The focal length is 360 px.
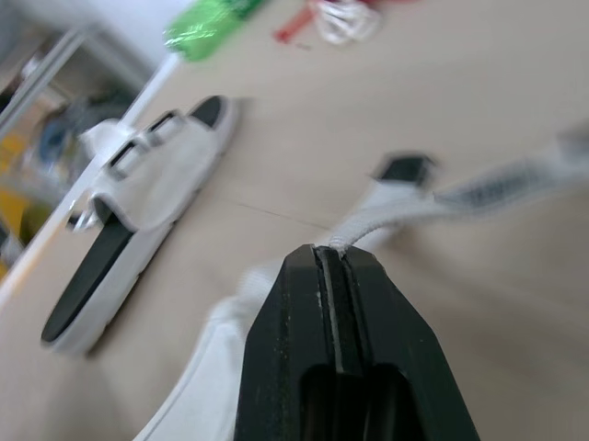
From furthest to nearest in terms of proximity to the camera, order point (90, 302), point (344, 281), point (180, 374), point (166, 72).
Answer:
point (166, 72), point (90, 302), point (180, 374), point (344, 281)

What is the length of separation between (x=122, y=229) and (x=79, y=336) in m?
0.092

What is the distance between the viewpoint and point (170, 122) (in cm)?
32.0

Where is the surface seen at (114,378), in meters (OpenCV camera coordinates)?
(-0.130, 0.112, 0.260)

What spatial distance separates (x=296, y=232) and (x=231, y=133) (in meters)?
0.168

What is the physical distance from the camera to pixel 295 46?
1.112 ft

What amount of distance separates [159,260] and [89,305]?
0.204ft

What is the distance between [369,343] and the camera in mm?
60

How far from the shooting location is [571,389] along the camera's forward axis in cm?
9.6

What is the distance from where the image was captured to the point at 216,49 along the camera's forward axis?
20.79 inches

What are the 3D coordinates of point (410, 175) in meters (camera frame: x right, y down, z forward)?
(0.051, -0.021, 0.160)

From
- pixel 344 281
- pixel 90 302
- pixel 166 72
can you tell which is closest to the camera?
pixel 344 281

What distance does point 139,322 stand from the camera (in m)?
0.278

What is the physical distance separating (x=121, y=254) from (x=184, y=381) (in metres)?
0.146

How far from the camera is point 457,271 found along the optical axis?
0.130m

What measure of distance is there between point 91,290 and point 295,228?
0.190 meters

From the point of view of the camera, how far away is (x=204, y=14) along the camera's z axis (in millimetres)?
552

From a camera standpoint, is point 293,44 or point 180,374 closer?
point 180,374

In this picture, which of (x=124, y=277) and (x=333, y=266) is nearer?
(x=333, y=266)

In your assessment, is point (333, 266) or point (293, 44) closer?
point (333, 266)

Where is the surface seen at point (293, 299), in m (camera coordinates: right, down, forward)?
(0.000, 0.014, 0.068)

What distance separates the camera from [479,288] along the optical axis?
0.405 feet

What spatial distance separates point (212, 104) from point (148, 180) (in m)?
0.114
